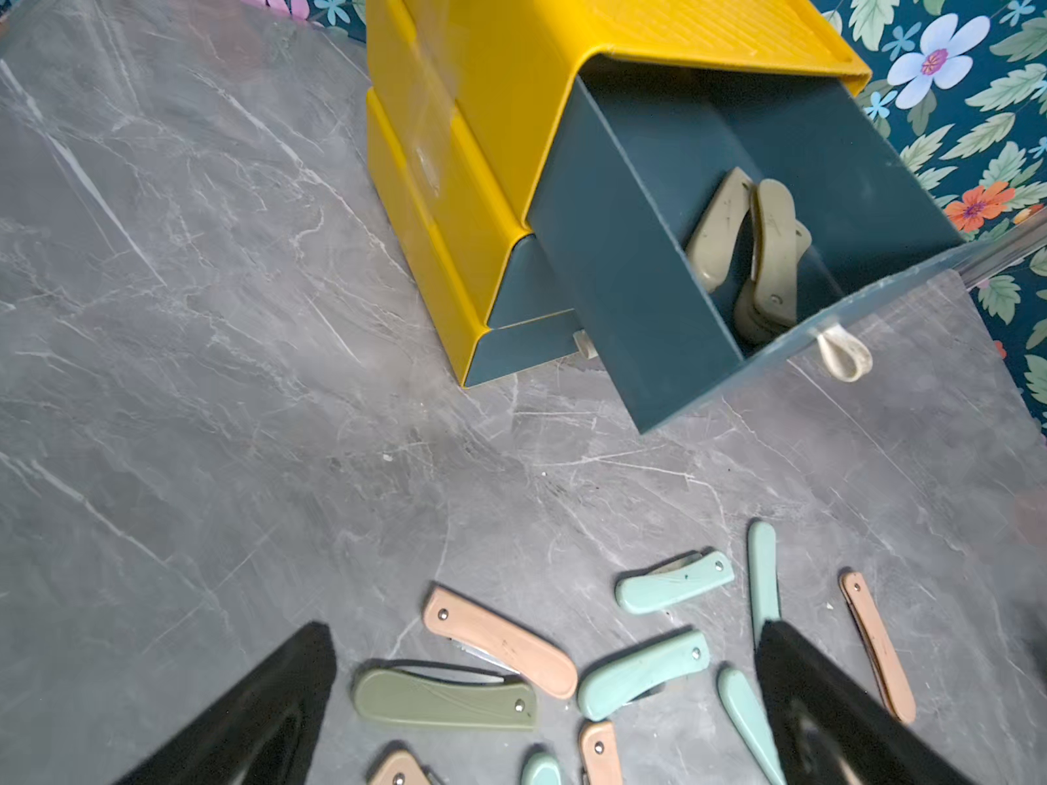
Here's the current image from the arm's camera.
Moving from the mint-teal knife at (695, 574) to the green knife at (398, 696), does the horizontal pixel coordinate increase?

no

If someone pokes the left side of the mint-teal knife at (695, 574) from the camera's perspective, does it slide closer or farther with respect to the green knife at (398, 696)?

farther

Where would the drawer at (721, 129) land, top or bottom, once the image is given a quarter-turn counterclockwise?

top

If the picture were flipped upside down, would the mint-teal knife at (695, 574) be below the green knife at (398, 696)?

yes

